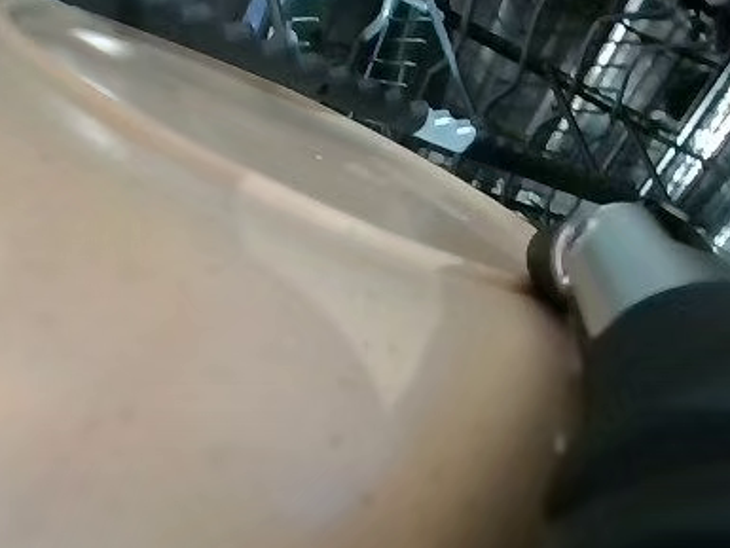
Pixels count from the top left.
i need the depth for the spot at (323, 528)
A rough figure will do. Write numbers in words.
seven centimetres
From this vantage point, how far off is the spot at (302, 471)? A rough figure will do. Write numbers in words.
seven centimetres
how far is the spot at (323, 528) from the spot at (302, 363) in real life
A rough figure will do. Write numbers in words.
two centimetres
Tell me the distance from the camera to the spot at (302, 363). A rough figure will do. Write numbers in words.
seven centimetres
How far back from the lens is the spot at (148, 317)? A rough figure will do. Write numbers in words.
seven centimetres
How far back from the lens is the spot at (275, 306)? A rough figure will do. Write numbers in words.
seven centimetres
